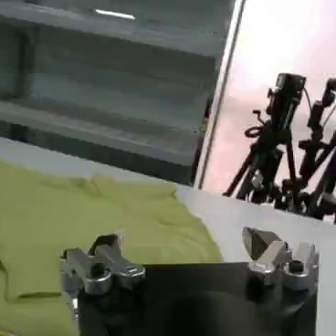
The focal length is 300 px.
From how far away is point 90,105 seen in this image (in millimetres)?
1456

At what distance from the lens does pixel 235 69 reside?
142.4 cm

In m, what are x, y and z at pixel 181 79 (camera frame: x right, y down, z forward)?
(0.059, -0.387, 1.325)

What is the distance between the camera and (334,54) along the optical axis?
1.369 m

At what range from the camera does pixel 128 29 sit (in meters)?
0.968

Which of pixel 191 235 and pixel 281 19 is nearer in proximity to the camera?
pixel 191 235

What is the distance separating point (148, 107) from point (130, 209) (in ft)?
3.276

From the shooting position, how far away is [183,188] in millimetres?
572

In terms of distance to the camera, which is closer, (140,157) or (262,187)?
(262,187)

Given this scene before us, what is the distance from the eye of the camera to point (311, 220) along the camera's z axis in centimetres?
53.8

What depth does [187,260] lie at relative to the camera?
35.6cm

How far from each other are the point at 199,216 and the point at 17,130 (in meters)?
1.328

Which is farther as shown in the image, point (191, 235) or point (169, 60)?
point (169, 60)

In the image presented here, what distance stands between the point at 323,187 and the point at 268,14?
83.0cm

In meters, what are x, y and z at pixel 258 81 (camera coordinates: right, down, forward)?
(0.431, -0.407, 1.423)

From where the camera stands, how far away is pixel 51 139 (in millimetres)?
1499

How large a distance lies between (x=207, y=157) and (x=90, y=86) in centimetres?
63.9
